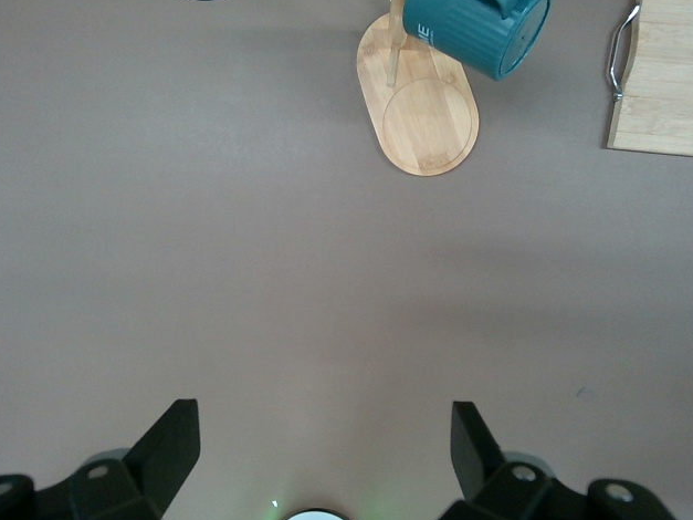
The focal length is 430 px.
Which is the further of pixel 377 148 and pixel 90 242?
pixel 90 242

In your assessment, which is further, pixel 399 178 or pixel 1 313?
pixel 1 313

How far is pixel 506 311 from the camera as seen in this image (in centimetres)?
62.8

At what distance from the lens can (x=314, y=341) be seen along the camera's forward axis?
2.137 ft

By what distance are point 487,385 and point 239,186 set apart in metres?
0.476

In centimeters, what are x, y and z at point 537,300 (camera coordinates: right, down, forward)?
(28.1, 5.9, 62.3)

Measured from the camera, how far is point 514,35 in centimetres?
32.6

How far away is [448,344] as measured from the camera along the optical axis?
0.642 m

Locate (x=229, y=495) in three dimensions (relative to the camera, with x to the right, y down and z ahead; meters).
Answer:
(-0.195, 0.391, 0.706)

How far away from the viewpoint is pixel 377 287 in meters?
0.632

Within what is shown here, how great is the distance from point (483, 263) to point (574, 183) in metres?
0.166

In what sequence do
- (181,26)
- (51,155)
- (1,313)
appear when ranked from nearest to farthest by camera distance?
(181,26)
(51,155)
(1,313)

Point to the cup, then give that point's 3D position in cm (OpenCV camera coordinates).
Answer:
(478, 29), at (10.3, -18.1, 33.4)

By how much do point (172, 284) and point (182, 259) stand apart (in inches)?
1.70

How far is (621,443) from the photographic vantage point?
2.146ft

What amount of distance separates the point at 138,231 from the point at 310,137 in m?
0.290

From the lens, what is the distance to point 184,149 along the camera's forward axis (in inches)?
24.12

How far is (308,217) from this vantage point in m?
0.620
